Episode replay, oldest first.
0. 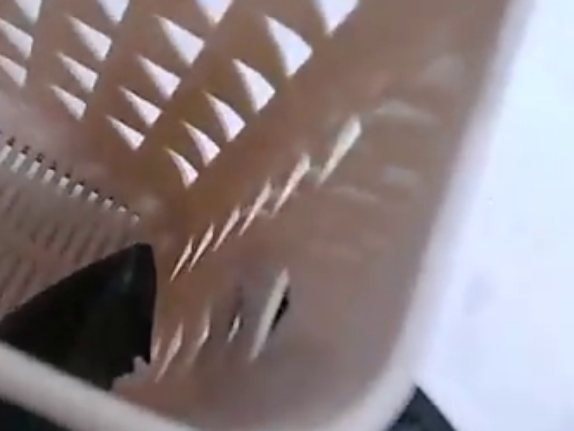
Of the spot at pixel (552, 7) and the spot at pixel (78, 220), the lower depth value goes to the spot at pixel (78, 220).
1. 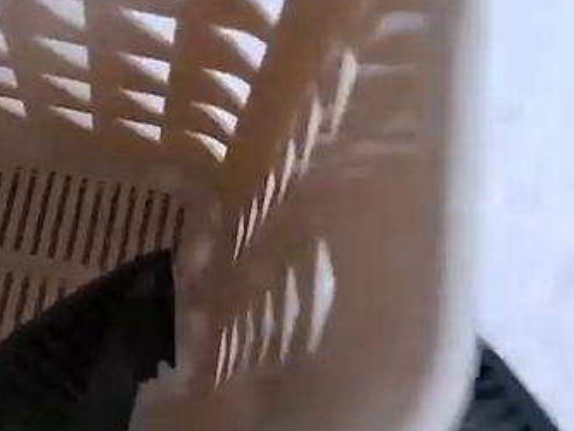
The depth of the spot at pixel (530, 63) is 25 cm.
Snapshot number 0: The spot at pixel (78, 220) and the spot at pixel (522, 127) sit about 15 cm from each other.
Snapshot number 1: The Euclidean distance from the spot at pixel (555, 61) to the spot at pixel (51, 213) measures 16 cm.
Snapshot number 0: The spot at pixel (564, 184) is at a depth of 26 cm.
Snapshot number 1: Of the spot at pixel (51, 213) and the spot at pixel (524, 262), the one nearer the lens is the spot at pixel (51, 213).
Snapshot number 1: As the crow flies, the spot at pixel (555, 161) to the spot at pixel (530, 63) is 3 cm.
